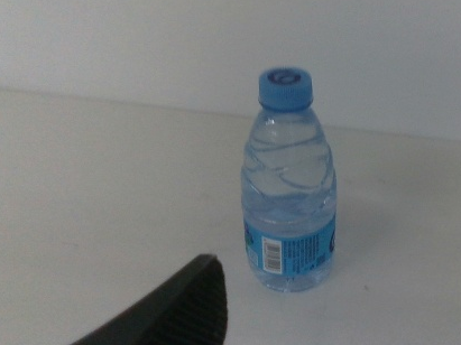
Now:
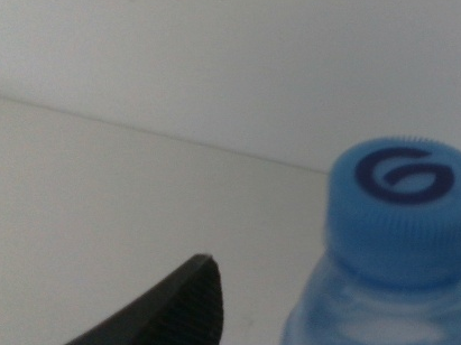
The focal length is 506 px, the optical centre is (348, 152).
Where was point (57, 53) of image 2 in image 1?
[20, 40]
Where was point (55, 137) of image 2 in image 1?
[30, 103]
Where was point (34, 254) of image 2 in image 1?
[56, 173]
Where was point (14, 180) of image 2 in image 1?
[14, 133]
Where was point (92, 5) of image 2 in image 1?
[54, 3]
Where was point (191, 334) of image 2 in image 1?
on the gripper
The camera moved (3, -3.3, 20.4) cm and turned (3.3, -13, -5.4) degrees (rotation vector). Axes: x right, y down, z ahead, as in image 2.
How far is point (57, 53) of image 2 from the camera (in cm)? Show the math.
Match in image 1: (20, 40)
Lens distortion: small
Corrected for the turn = (20, 40) rotated by (-3.3, 13, 5.4) degrees = (176, 59)
Shift in x = 176 − 57 = 119 px
Pixels from centre = 176 − 348 = -172 px
Depth = (focal length × move right − pixels from centre × move ahead) ÷ shift = (506 × 3 − (-172) × 20.4) ÷ 119 = (1518 − (-3508.8)) ÷ 119 = 5026.8 ÷ 119 = 42.2 cm
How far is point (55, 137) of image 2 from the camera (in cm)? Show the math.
Match in image 1: (30, 103)
Lens distortion: small
Corrected for the turn = (30, 103) rotated by (-3.3, 13, 5.4) degrees = (177, 114)
Shift in x = 177 − 55 = 122 px
Pixels from centre = 177 − 348 = -171 px
Depth = (focal length × move right − pixels from centre × move ahead) ÷ shift = (506 × 3 − (-171) × 20.4) ÷ 122 = (1518 − (-3488.4)) ÷ 122 = 5006.4 ÷ 122 = 41.0 cm
